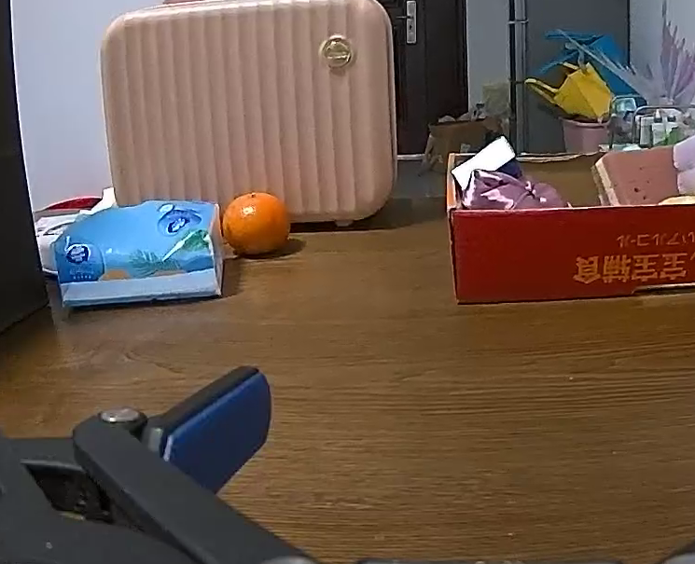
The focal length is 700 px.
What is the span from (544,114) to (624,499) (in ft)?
9.96

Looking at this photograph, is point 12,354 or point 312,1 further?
point 312,1

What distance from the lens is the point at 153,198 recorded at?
28.17 inches

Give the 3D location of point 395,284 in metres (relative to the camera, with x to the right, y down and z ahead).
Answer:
(0.037, 0.002, 0.550)

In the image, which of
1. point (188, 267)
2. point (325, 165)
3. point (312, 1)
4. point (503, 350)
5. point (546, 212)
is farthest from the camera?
point (325, 165)

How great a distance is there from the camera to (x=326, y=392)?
0.40 metres

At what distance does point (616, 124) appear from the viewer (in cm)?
224.8

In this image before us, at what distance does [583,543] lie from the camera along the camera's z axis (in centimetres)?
25.7

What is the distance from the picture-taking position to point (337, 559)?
269mm

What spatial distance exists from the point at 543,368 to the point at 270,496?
0.18 metres

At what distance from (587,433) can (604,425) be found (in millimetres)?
12

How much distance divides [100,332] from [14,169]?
146mm

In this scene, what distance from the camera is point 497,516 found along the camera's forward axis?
11.08 inches

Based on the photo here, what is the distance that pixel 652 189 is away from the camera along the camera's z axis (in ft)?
1.89

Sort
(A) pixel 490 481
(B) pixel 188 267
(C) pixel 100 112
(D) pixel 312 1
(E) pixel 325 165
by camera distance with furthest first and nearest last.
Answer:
(C) pixel 100 112, (E) pixel 325 165, (D) pixel 312 1, (B) pixel 188 267, (A) pixel 490 481

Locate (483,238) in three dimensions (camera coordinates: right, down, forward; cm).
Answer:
(9.5, -3.0, 48.1)

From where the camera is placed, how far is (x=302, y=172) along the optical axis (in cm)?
68.8

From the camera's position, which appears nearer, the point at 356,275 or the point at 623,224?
the point at 623,224

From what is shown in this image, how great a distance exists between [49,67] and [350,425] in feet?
9.98

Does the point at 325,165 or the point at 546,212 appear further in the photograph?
the point at 325,165

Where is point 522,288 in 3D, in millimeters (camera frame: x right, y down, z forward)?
(125, 5, 492)

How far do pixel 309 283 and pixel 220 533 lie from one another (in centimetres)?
49.7

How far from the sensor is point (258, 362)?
1.453ft
